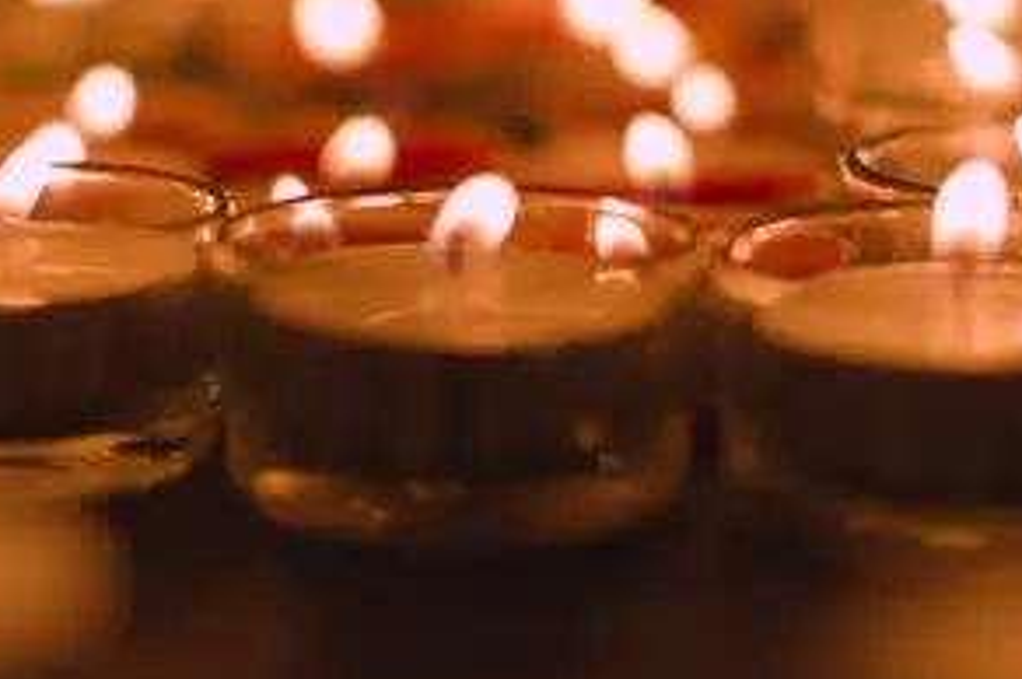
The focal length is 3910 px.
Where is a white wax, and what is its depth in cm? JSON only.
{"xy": [456, 299], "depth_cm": 38.1}
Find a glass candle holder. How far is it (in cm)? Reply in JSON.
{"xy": [953, 365], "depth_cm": 36.1}
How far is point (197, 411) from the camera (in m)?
0.392
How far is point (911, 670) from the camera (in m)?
0.350
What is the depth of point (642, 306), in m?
0.375
